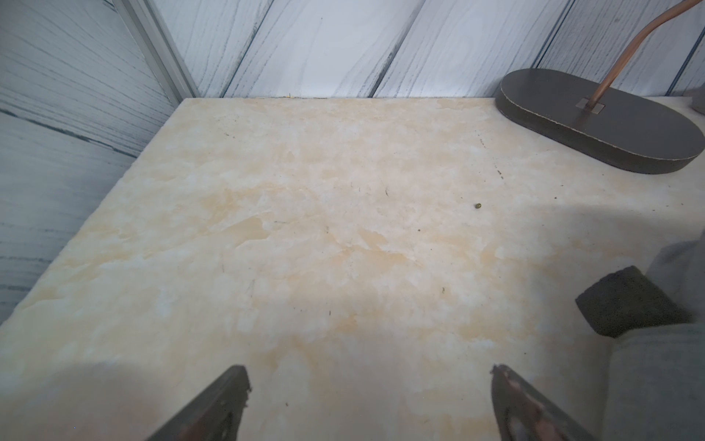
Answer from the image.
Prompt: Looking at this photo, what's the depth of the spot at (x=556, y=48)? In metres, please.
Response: About 0.321 meters.

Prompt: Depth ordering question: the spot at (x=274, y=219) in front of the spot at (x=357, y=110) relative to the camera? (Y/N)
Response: Y.

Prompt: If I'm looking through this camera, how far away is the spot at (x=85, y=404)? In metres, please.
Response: About 0.139 meters.

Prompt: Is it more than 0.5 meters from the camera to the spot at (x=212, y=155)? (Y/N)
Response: N.

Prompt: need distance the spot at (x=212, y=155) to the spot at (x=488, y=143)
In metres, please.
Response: About 0.310 meters.

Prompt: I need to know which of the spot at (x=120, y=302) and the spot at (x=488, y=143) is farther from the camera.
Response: The spot at (x=488, y=143).

